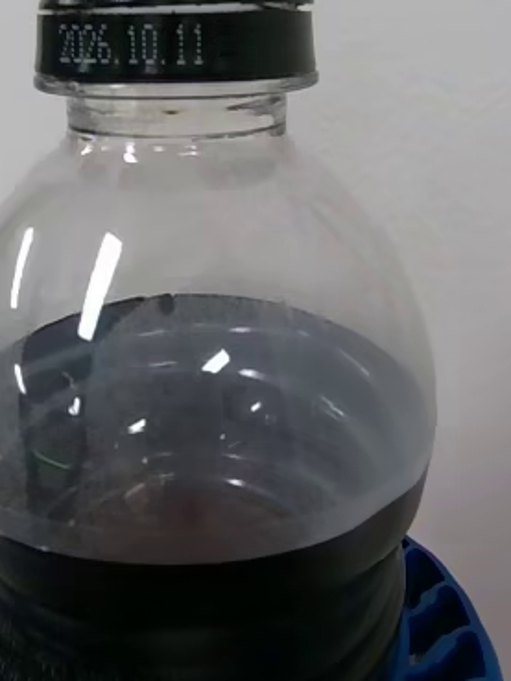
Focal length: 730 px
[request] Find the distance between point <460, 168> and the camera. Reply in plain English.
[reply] Approximately 18.2 cm.
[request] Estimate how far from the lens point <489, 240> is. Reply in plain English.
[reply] Maybe 18.5 cm.
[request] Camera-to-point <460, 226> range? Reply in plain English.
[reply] 18.8 cm from the camera.
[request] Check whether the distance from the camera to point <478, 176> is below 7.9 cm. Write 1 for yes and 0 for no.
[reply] 0
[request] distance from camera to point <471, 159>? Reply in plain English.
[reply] I'd say 18.0 cm.
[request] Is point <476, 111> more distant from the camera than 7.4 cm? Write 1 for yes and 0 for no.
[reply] 1
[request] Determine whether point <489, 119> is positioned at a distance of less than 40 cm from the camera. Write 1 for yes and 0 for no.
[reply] 1
